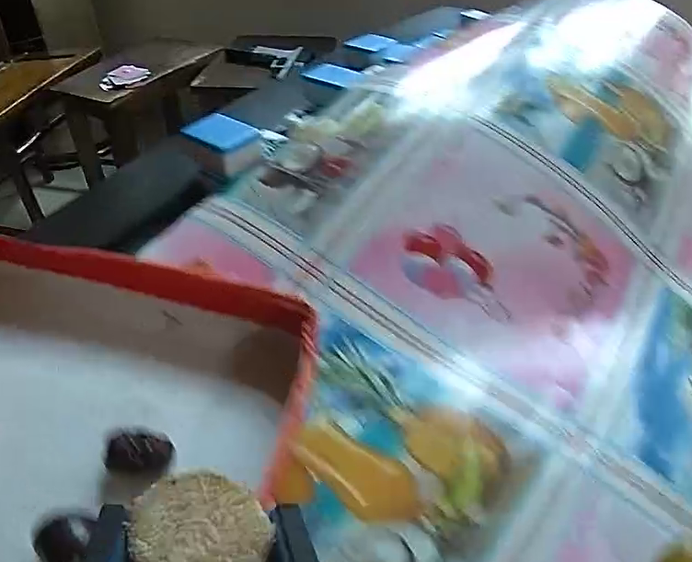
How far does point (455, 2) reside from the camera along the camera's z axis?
1.203 meters

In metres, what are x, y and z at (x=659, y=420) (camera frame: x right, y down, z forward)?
(0.150, 0.055, 0.231)

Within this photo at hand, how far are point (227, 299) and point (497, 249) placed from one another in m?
0.140

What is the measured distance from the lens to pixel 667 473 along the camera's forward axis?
8.35 inches

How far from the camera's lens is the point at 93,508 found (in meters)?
0.180

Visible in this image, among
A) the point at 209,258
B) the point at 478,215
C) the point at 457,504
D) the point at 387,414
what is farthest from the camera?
the point at 478,215

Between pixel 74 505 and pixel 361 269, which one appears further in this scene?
pixel 361 269

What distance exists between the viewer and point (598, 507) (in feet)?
0.658

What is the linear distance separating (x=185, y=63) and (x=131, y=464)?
1.202 m

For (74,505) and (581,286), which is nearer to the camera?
(74,505)

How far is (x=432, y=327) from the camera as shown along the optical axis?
0.260 meters

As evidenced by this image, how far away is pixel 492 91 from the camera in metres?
0.342

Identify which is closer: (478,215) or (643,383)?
(643,383)

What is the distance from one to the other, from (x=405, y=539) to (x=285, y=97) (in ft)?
1.077

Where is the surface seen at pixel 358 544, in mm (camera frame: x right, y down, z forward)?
(8, 92, 187)

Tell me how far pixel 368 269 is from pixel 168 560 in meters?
0.197

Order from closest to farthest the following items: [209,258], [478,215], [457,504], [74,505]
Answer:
[74,505]
[457,504]
[209,258]
[478,215]

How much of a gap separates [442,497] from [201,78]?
1124 mm

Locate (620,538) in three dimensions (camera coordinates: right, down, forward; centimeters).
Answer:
(11.6, 9.2, 19.1)

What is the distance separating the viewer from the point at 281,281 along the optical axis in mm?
268

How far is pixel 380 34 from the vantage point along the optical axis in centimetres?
51.7

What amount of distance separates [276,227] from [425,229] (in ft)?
0.246

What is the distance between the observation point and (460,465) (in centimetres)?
21.3
